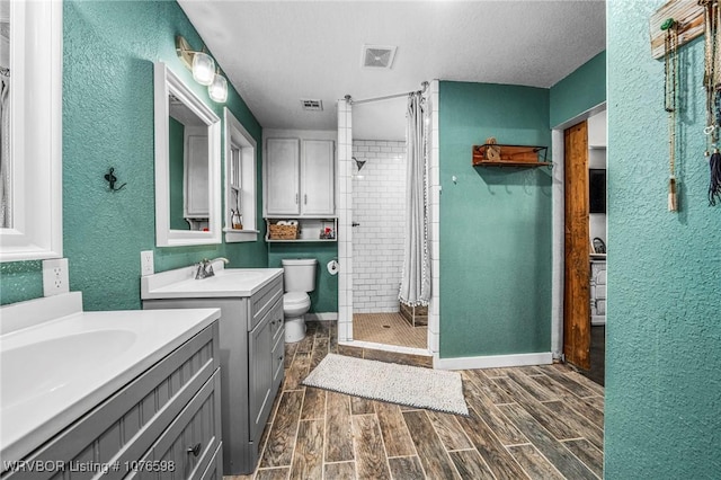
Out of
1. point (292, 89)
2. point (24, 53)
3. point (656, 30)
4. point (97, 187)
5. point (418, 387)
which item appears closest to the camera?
point (656, 30)

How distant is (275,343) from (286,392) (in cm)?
48

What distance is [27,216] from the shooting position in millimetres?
845

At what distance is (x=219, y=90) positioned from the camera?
6.06ft

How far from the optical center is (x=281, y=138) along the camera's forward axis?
360 centimetres

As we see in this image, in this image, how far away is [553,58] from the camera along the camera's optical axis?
2.13m

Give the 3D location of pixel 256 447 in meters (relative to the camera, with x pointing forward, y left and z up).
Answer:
(1.41, 0.50, -1.00)

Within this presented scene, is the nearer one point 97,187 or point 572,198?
point 97,187

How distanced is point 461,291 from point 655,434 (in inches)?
69.8

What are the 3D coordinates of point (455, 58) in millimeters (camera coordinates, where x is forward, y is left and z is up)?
(2145, -700, 1338)

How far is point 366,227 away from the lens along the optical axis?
395 centimetres

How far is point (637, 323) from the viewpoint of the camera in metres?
0.75

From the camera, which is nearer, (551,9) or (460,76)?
(551,9)

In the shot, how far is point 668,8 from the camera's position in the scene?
0.66 meters

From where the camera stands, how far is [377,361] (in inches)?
99.7

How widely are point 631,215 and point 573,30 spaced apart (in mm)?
1798

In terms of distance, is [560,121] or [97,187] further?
[560,121]

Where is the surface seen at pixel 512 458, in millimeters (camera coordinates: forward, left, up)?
(1460, -759, -1091)

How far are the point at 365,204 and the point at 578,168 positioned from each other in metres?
2.32

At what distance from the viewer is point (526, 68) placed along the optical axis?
7.42ft

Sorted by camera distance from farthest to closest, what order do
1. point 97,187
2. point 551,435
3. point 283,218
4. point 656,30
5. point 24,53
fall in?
1. point 283,218
2. point 551,435
3. point 97,187
4. point 24,53
5. point 656,30

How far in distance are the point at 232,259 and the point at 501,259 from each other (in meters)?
2.33

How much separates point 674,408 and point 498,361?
1995mm
